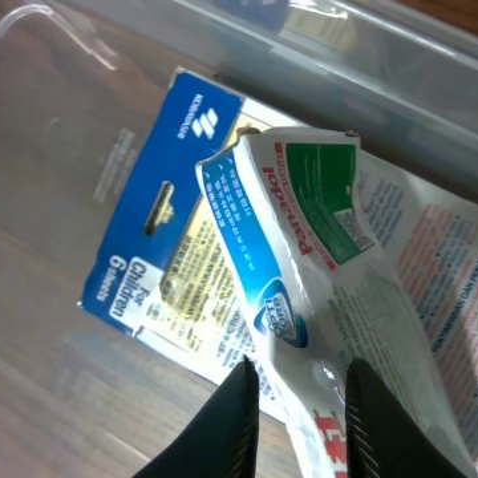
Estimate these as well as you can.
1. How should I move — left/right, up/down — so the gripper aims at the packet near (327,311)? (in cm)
right: 0.6 / up: 1.7
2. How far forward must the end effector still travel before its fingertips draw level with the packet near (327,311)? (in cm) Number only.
0.8
